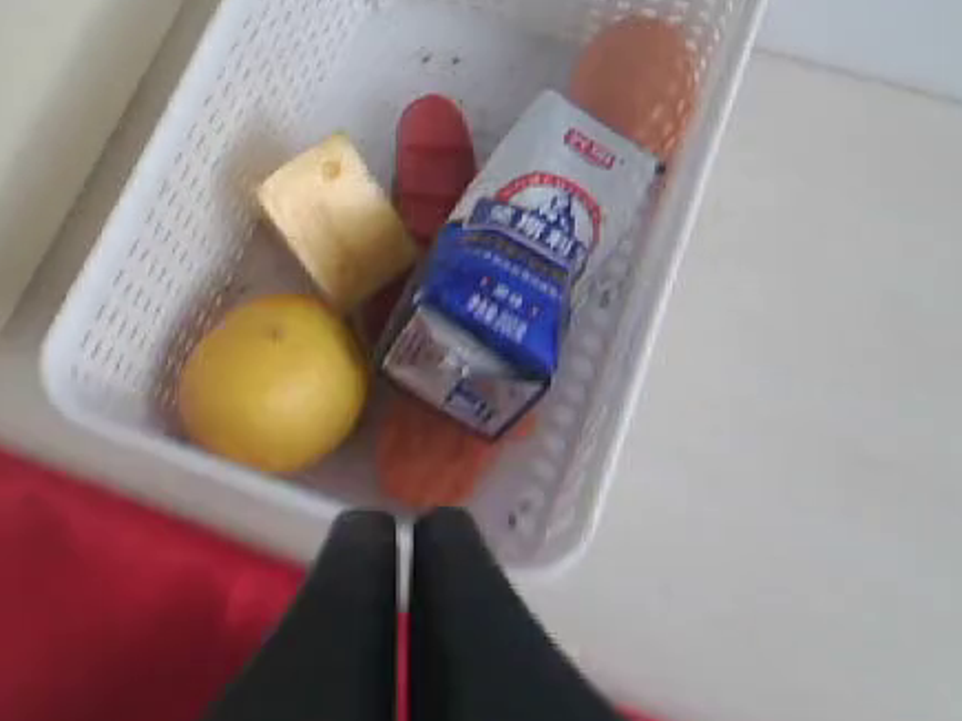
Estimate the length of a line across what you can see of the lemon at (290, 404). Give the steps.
Physical size ≈ 5.0 cm
Edge pixels: (213, 327), (334, 448)
Size in pixels = √((334 − 213)² + (448 − 327)²) = 171 px
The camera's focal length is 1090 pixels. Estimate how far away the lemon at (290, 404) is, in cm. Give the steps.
Depth = focal length × physical size / size in pixels = 1090 × 5.0 / 171 = 31.9 cm
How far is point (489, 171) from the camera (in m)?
0.317
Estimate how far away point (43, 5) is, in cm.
31.4
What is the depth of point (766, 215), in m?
0.368
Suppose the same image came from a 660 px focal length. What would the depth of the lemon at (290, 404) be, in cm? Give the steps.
Depth = focal length × physical size / size in pixels = 660 × 5.0 / 171 = 19.3 cm
